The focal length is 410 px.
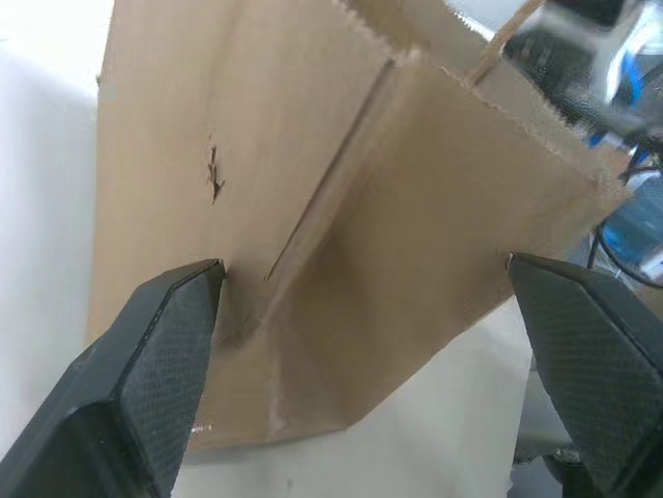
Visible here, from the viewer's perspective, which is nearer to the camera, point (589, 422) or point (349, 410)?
point (589, 422)

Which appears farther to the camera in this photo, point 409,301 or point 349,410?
point 349,410

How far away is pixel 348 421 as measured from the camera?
16.9 centimetres

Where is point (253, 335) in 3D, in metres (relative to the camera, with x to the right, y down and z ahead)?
(-0.018, 0.020, 0.095)

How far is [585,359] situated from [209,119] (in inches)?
3.94

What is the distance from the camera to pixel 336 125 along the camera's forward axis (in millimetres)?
66

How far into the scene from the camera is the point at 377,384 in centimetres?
14.7

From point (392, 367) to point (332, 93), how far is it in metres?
0.099

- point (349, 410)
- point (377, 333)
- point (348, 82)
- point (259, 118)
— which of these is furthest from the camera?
point (349, 410)

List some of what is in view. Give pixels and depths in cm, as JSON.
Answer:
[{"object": "folded bag wall", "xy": [342, 187], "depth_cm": 7.2}]

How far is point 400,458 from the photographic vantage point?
0.570 ft

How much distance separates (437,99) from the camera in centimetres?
6.6

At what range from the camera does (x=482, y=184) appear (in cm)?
8.4

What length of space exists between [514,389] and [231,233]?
196mm

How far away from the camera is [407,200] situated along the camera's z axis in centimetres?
8.7

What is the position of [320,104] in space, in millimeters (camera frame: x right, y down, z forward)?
(-2, -24, 68)

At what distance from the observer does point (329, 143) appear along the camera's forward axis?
0.221 feet

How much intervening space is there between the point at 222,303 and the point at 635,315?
84mm
